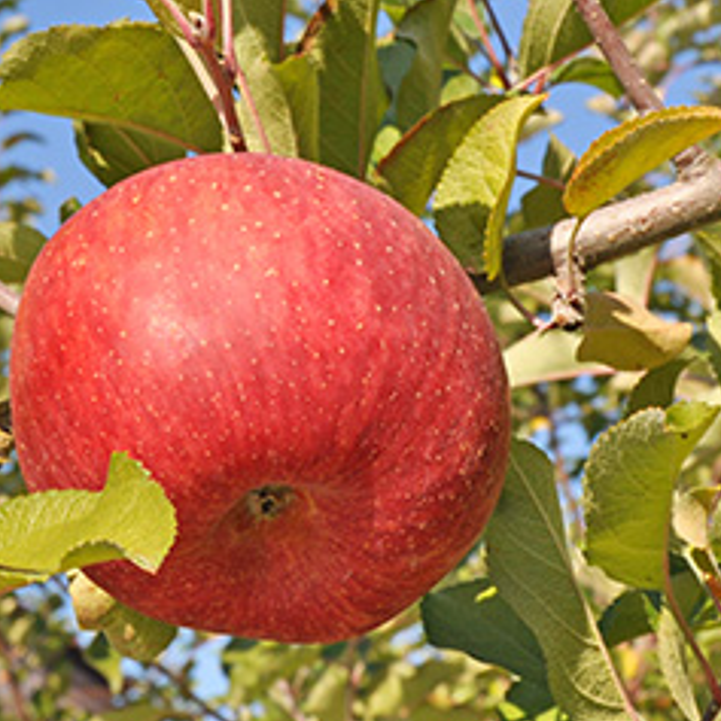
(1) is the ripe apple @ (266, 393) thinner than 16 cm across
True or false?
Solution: true
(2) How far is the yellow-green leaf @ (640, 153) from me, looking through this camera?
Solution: 35.9 cm
